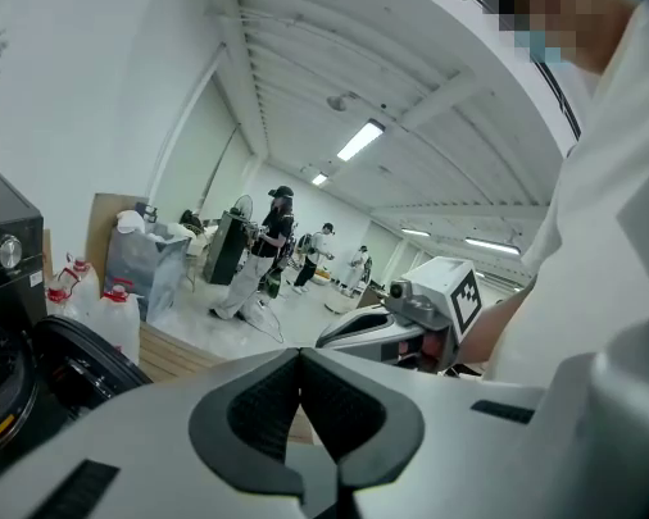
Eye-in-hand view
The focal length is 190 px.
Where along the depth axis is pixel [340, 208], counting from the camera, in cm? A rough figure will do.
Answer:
487
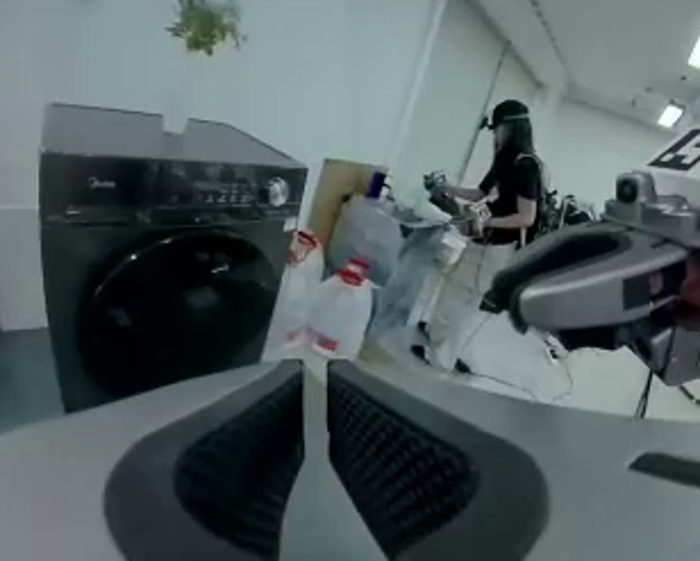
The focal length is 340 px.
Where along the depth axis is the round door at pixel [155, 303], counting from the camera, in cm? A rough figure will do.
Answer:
70
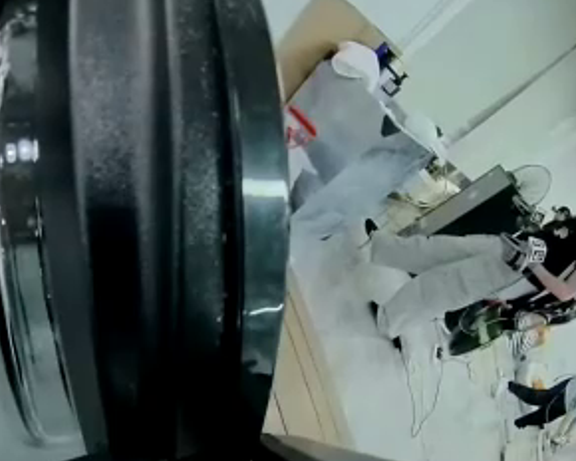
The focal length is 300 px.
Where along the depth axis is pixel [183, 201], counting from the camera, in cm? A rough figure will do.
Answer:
7
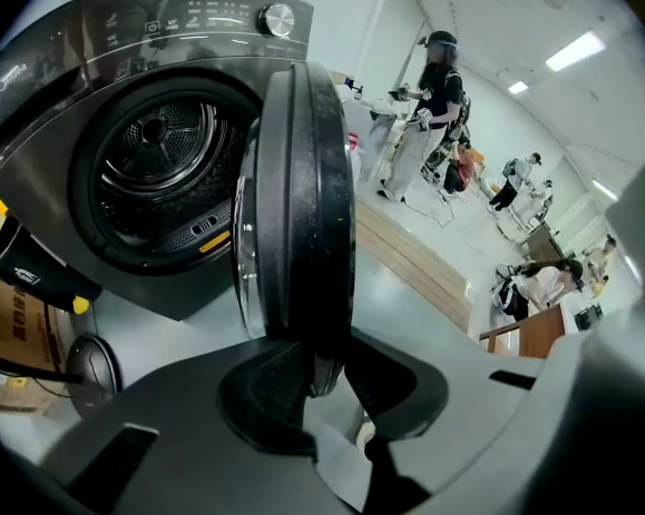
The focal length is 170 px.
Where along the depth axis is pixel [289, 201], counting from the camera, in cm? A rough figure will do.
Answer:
7
